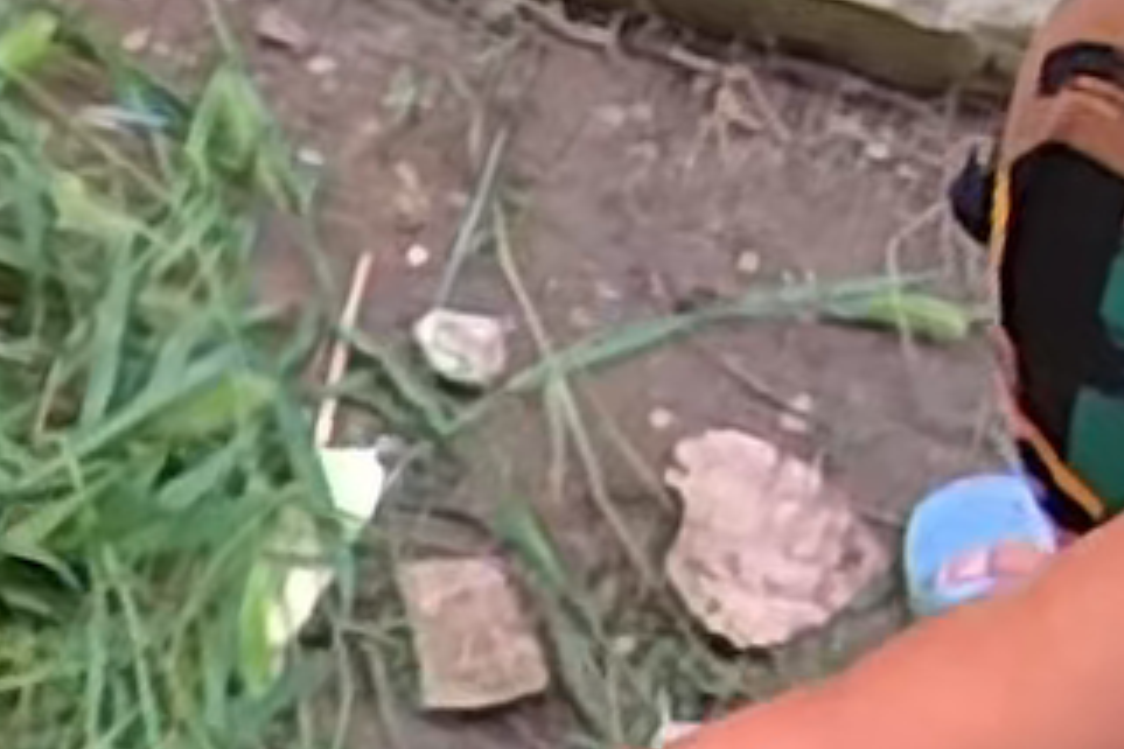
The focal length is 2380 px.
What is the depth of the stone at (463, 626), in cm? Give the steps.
Opposite edges: (473, 555), (473, 715)
Physical span ≈ 5.5 cm
Apparent span = 715 - 555 = 160 px
Depth = focal length * physical span / apparent span = 2380 * 5.5 / 160 = 81.8 cm
